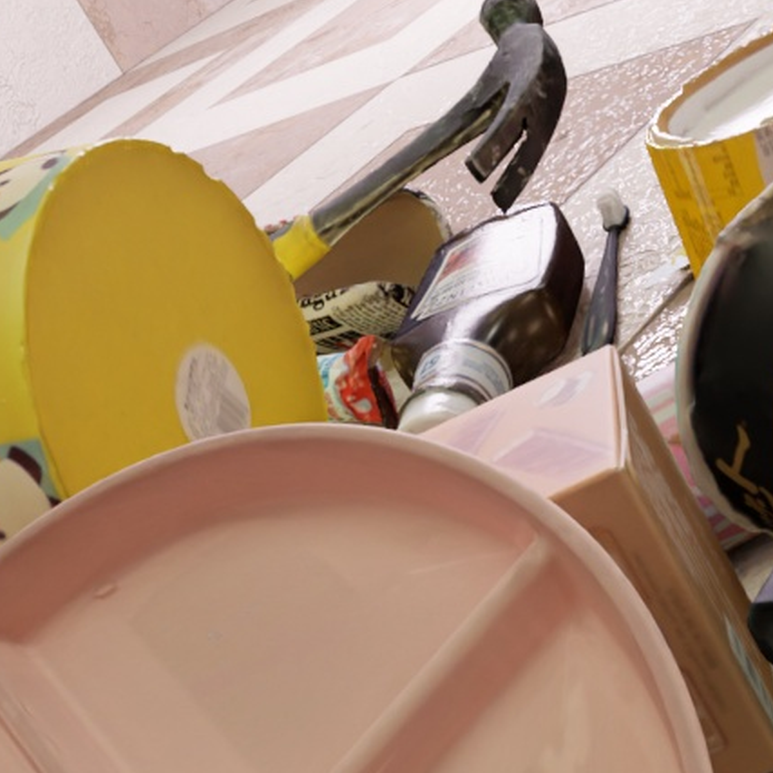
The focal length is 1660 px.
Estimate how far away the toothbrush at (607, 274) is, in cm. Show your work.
Edge pixels: (615, 190), (596, 351)
Actual span across the line of sight ~ 7.3 cm
Span in pixels = sqrt((615 - 596)**2 + (351 - 190)**2) = 162 px
Distance = focal length * actual span / span in pixels = 1660 * 7.3 / 162 = 74.8 cm
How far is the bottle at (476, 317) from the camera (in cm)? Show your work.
Edge pixels: (390, 354), (584, 263)
Actual span across the line of sight ~ 9.1 cm
Span in pixels = sqrt((584 - 390)**2 + (354 - 263)**2) = 214 px
Distance = focal length * actual span / span in pixels = 1660 * 9.1 / 214 = 70.6 cm
